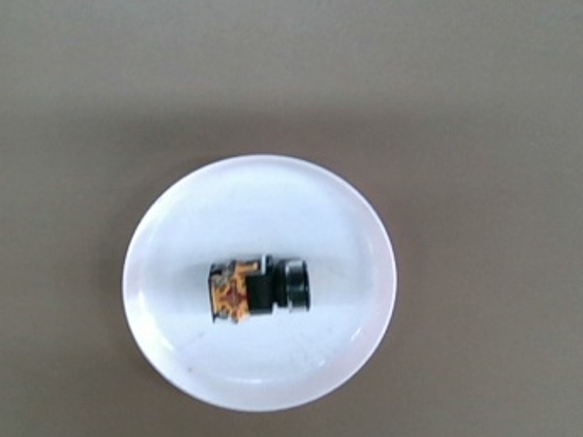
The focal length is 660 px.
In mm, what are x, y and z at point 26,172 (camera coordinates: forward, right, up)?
(422, -177, 30)

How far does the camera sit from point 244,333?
466 millimetres

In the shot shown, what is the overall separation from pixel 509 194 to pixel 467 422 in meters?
0.18

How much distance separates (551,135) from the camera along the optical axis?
45.3 centimetres

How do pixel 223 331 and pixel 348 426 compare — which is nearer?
pixel 223 331

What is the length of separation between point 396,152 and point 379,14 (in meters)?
0.09

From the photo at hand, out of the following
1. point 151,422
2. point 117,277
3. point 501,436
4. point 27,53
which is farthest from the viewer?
point 501,436

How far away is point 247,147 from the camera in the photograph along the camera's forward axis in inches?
17.10

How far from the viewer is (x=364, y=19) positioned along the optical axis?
16.56 inches

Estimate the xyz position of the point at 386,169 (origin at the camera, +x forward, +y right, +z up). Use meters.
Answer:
(0.448, 0.063, 0.033)

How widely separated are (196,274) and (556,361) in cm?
27.5

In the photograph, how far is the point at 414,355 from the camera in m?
0.49

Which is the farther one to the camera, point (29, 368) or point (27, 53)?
point (29, 368)

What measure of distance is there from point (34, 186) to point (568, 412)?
16.81 inches

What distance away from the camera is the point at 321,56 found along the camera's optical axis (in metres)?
0.42

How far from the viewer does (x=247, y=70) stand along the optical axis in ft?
1.38

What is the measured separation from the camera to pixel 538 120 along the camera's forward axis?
0.45 meters

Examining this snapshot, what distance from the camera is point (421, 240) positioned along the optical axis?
1.522 feet

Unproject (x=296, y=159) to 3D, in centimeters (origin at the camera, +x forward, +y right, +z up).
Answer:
(42.6, 0.3, 3.8)

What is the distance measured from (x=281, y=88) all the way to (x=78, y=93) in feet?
0.43

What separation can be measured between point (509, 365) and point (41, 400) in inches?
13.69

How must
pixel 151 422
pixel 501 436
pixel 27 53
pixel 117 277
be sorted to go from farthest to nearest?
pixel 501 436, pixel 151 422, pixel 117 277, pixel 27 53
